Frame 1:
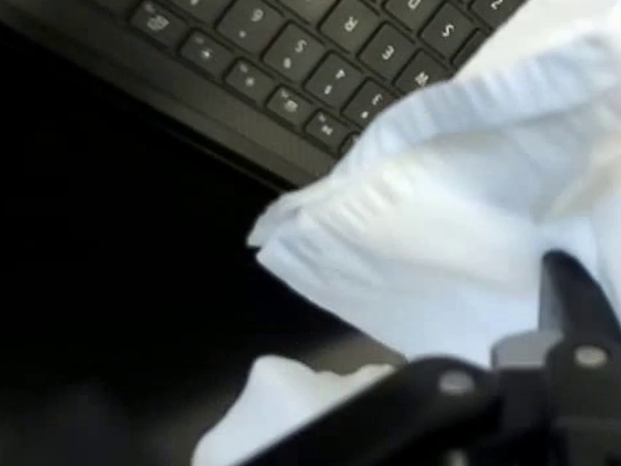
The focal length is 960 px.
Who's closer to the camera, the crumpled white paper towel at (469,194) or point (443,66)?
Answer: The crumpled white paper towel at (469,194).
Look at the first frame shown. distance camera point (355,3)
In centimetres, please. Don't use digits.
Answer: Thirty centimetres.
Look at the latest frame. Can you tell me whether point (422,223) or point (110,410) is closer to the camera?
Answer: Point (422,223).
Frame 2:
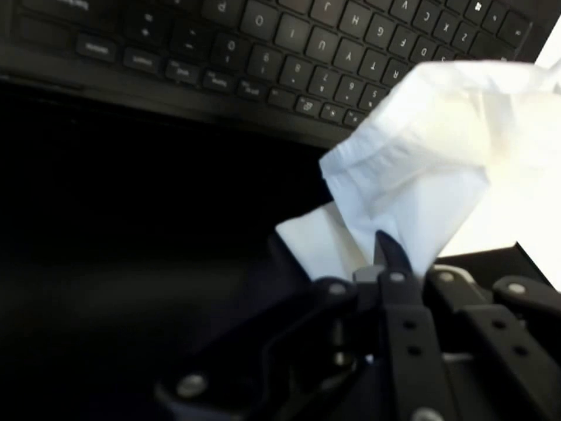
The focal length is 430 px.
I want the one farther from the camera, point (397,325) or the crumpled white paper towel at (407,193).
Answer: The crumpled white paper towel at (407,193).
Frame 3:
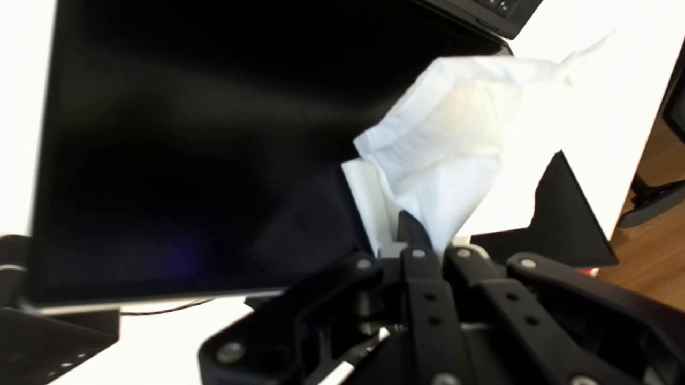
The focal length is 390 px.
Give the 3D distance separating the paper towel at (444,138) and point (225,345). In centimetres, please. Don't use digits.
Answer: Eleven centimetres.
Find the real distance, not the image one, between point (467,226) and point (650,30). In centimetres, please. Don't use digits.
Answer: Forty-seven centimetres.
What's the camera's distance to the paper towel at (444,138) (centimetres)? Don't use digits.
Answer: Sixteen centimetres.
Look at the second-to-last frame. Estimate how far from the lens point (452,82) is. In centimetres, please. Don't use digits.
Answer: Fifteen centimetres.
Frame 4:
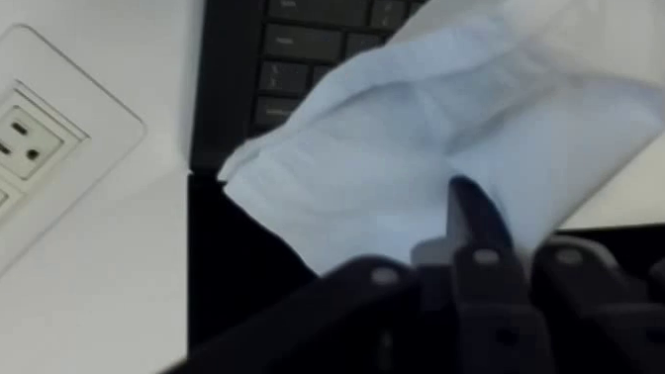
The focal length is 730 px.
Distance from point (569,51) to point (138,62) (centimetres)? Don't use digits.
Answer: Twenty-four centimetres.
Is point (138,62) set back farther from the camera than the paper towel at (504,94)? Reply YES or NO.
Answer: YES.
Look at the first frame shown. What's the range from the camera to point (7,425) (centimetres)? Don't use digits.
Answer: Thirty-five centimetres.
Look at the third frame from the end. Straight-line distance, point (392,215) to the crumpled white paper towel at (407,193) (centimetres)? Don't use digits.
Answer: One centimetre.
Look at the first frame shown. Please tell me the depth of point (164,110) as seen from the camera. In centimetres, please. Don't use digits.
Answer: Thirty centimetres.
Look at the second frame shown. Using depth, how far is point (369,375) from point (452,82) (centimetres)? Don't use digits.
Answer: Eleven centimetres.
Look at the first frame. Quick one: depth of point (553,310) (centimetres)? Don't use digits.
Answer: Fifteen centimetres.
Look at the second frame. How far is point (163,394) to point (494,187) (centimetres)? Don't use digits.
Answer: Thirteen centimetres.
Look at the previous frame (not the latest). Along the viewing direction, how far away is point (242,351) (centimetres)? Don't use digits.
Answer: Nine centimetres.
